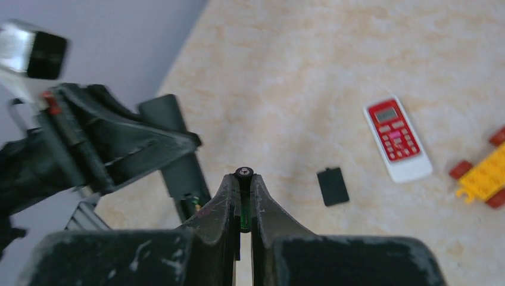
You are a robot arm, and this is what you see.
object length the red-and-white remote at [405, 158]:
12.8 centimeters.
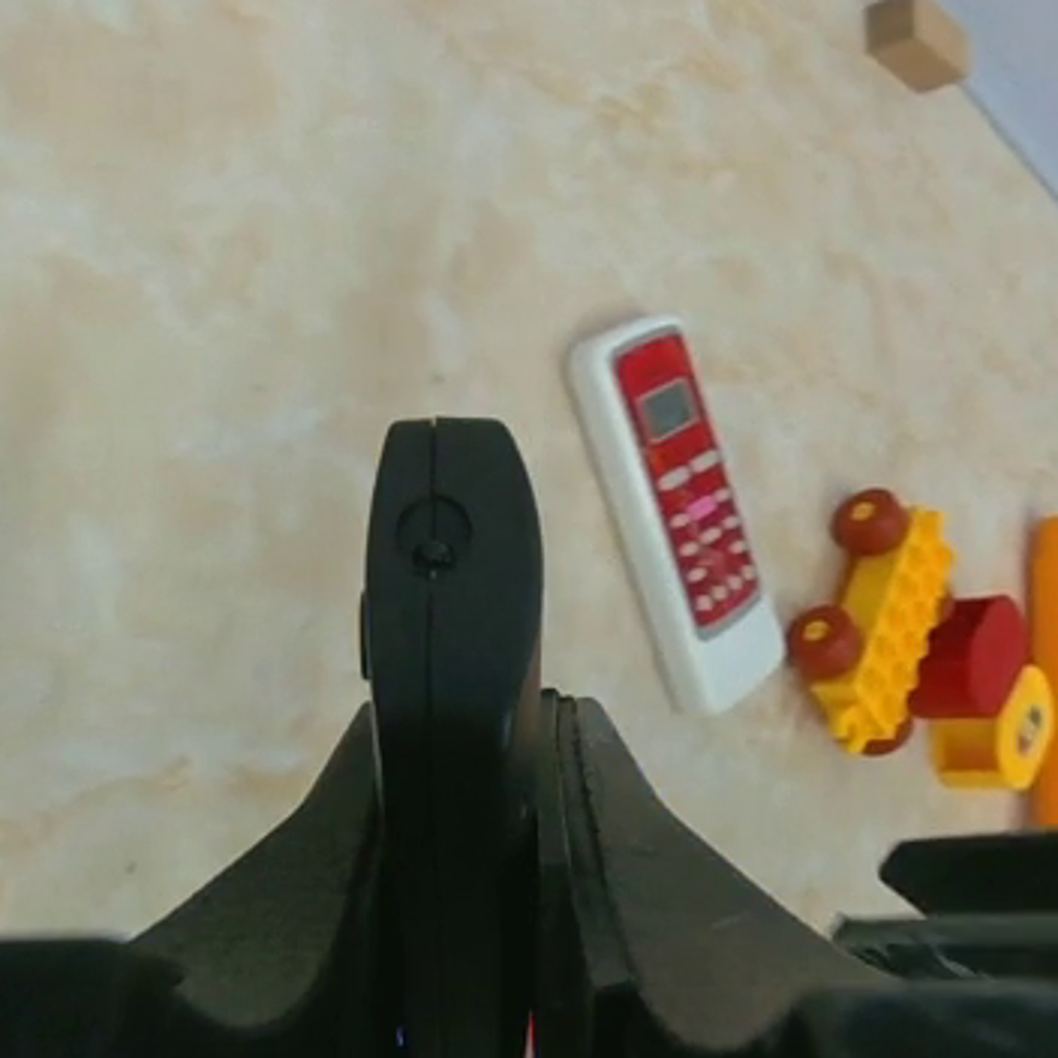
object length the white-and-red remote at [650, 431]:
13.2 centimeters.
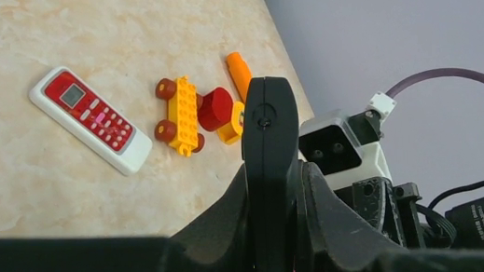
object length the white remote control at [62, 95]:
13.2 centimeters.
